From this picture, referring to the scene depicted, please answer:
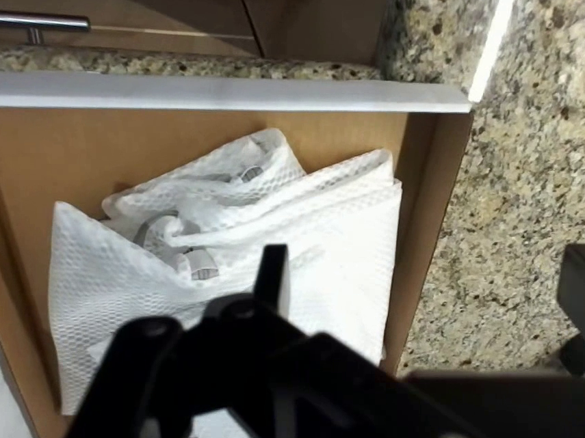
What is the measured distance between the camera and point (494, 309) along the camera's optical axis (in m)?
0.544

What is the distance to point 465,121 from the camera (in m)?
0.358

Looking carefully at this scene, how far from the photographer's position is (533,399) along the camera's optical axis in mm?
87

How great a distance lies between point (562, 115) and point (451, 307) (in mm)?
224

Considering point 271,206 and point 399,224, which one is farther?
point 399,224

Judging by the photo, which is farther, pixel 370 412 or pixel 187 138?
pixel 187 138

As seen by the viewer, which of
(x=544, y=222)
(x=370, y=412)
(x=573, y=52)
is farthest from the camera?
(x=544, y=222)

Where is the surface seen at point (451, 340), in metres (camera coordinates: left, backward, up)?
(-0.181, -0.561, -0.139)

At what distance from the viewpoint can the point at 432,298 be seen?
1.674ft

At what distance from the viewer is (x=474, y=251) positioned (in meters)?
0.483

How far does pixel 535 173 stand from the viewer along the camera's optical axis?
445mm

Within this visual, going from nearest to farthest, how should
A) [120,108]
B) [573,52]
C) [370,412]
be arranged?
[370,412]
[120,108]
[573,52]

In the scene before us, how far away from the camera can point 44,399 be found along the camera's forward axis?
454mm

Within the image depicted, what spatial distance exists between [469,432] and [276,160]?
0.899 ft

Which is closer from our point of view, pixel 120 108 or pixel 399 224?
pixel 120 108

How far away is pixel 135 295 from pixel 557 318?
49.1 centimetres

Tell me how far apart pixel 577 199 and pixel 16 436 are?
21.26 inches

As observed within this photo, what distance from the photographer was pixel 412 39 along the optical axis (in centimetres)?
35.8

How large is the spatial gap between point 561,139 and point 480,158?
79 mm

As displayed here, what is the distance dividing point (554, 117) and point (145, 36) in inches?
13.72

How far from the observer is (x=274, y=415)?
10.2cm

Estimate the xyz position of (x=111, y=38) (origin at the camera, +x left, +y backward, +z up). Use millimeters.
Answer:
(139, -399, 140)

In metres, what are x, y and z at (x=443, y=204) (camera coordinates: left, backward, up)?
(-0.121, -0.394, 0.012)
